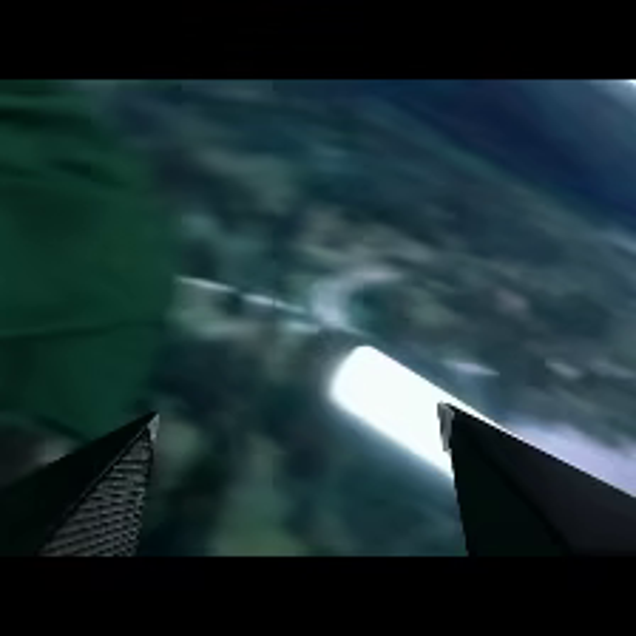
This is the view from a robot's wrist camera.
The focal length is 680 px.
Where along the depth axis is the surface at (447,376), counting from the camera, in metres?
0.403 m
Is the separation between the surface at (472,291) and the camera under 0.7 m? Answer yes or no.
yes
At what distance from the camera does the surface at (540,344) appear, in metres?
0.424 m
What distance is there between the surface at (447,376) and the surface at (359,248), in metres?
0.092 m
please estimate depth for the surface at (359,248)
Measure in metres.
0.407 m
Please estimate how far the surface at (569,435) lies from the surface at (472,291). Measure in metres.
0.106 m
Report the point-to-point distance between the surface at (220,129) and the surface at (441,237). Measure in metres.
0.150 m
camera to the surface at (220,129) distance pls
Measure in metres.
0.402 m
